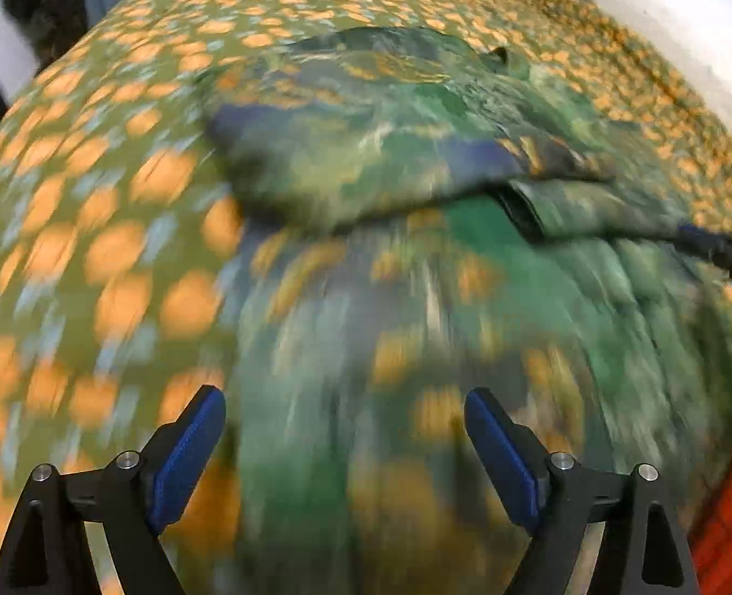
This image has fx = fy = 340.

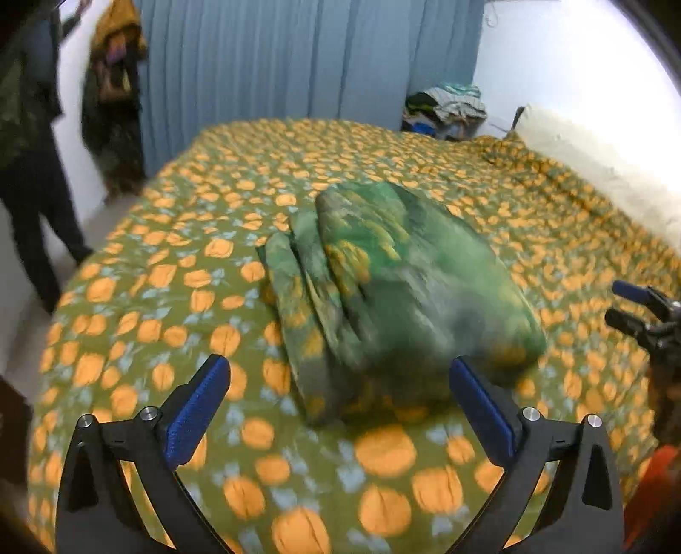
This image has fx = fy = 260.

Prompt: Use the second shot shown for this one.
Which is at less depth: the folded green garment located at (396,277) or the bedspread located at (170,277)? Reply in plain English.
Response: The folded green garment, it seems.

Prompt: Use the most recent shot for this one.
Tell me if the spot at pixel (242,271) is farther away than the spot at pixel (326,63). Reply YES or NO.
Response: NO.

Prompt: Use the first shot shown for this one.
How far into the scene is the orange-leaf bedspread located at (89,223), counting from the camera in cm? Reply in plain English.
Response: The camera is 15.4 cm from the orange-leaf bedspread located at (89,223).

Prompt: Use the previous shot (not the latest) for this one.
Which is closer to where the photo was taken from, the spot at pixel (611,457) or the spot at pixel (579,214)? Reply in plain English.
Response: The spot at pixel (611,457) is the nearer one.

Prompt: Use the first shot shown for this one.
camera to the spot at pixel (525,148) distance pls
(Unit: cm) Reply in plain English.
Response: Roughly 21.0 cm from the viewpoint.

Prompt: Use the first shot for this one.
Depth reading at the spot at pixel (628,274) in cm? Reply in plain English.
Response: Its depth is about 19.1 cm.

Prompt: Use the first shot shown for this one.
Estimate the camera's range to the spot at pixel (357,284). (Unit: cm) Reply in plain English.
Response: Approximately 16.0 cm.

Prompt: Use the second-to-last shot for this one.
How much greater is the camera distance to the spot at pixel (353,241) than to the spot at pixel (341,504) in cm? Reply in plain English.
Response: It's 5.7 cm farther away.

